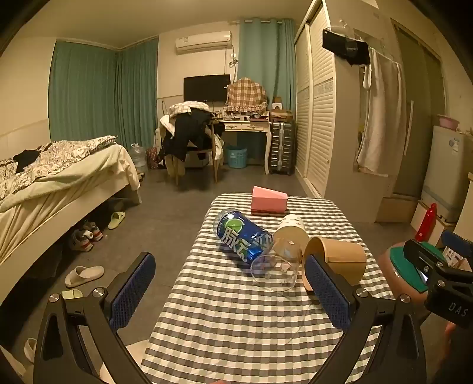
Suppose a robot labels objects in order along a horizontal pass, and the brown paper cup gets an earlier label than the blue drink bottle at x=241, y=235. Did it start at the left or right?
right
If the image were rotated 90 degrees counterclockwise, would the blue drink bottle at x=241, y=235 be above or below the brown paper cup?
below
